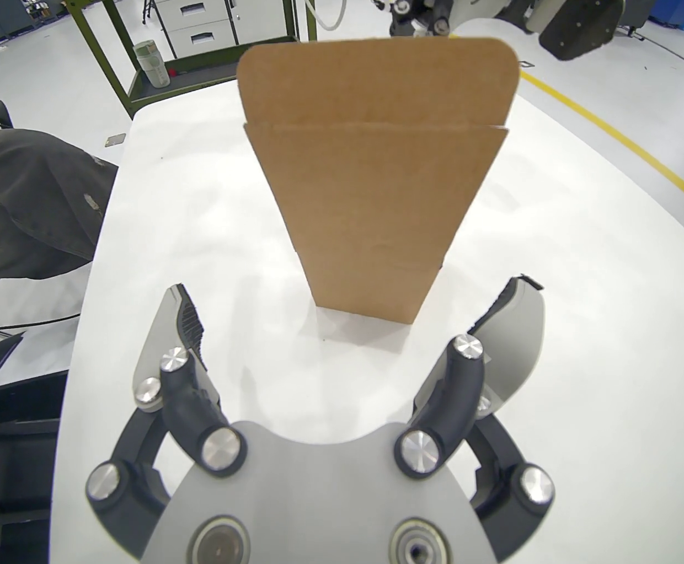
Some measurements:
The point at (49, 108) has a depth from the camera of 180.5 centimetres.
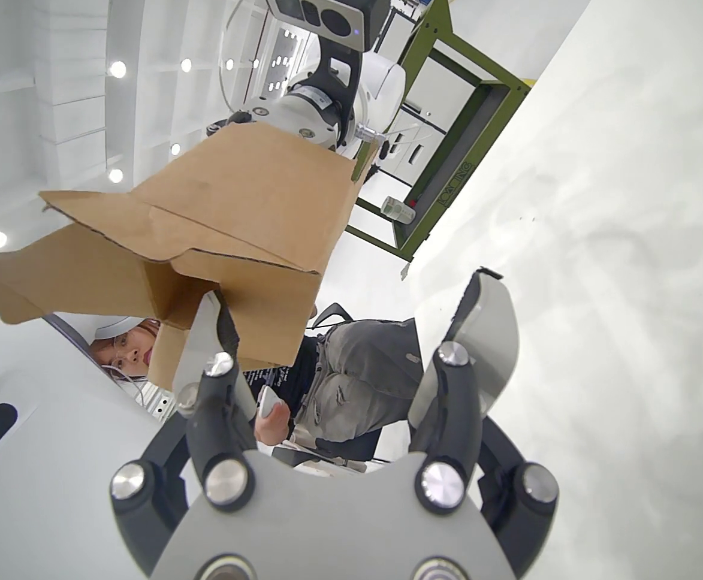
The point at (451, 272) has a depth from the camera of 48.2 centimetres.
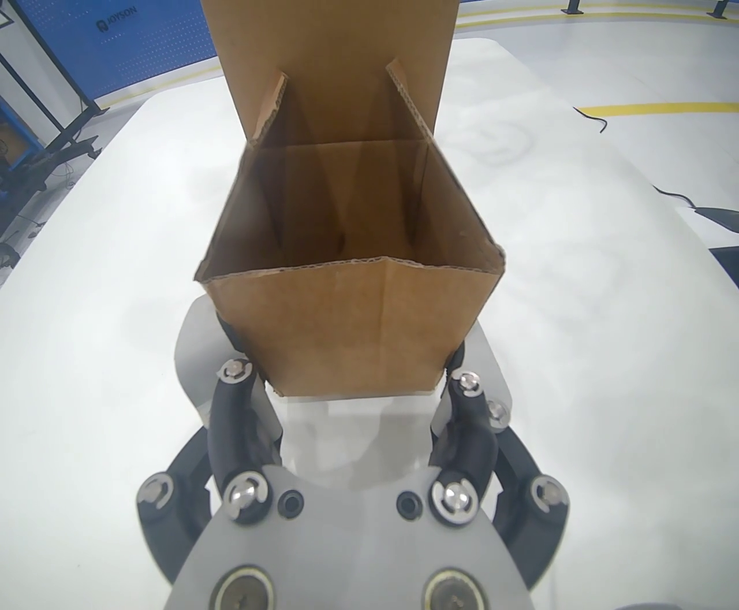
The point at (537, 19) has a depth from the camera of 204.3 centimetres.
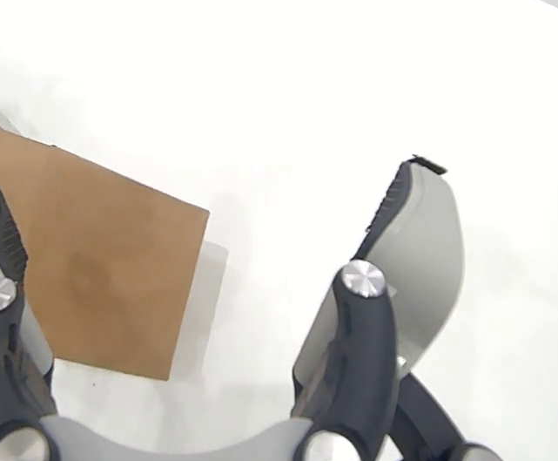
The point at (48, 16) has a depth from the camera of 32.1 centimetres.
